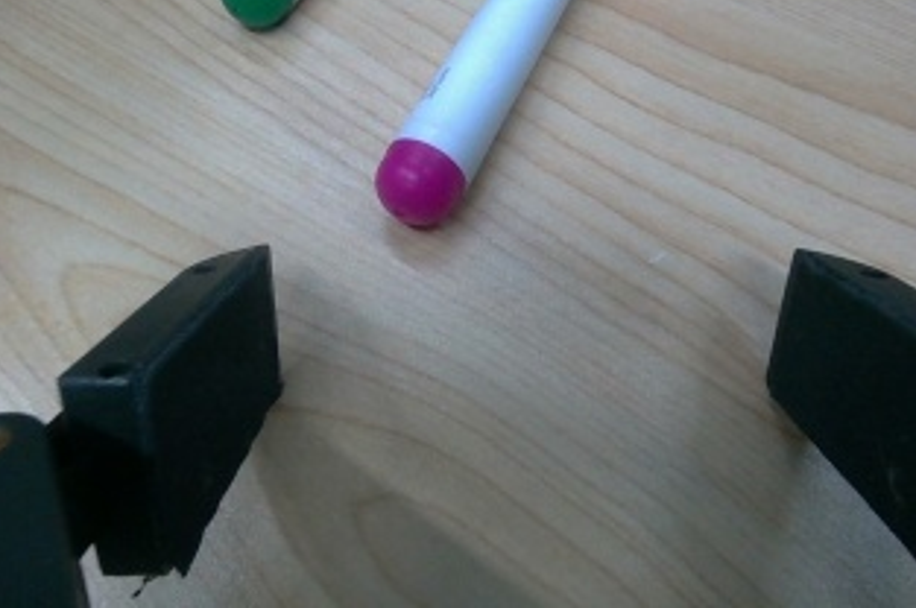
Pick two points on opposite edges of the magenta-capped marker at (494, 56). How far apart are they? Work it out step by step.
Actual size: about 1.4 cm
Edge pixels: (461, 38), (528, 75)
Size in pixels = sqrt((528 - 461)^2 + (75 - 38)^2) = 77 px
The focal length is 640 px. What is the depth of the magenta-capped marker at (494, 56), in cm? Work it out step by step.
Distance = focal length * actual size / size in pixels = 640 * 1.4 / 77 = 11.6 cm
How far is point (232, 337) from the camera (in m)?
0.078
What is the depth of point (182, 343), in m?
0.066
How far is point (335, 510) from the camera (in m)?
0.094
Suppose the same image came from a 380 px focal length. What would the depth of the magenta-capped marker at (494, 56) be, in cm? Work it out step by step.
Distance = focal length * actual size / size in pixels = 380 * 1.4 / 77 = 6.9 cm
